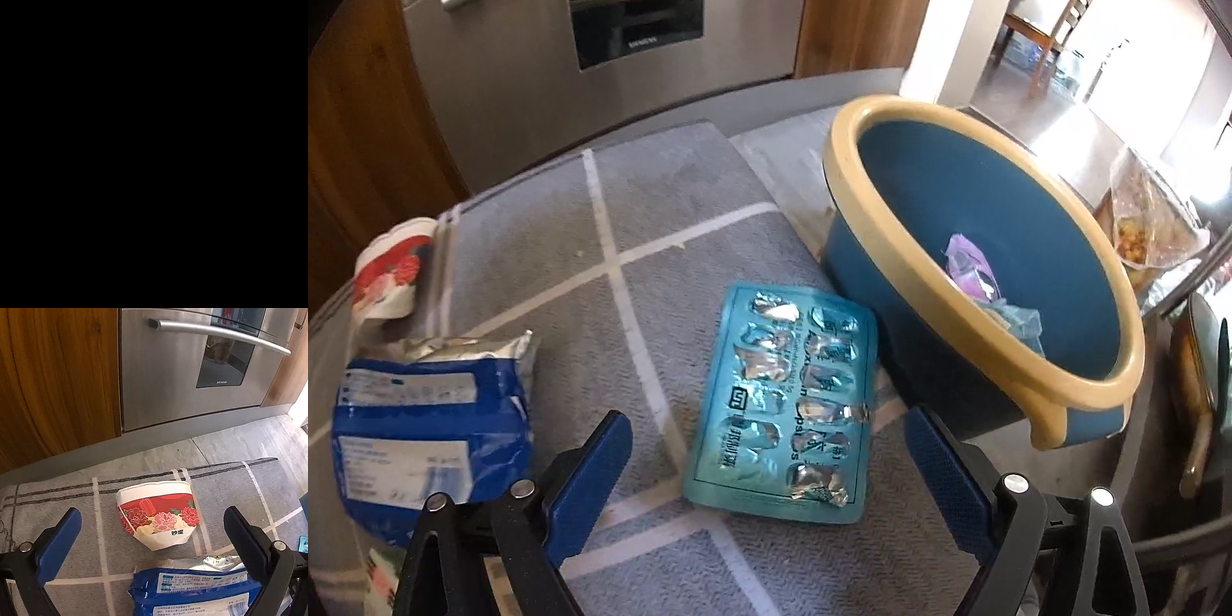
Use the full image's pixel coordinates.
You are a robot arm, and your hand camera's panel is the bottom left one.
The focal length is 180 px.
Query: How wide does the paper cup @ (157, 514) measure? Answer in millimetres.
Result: 88 millimetres
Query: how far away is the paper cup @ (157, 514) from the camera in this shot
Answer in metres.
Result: 0.194 metres
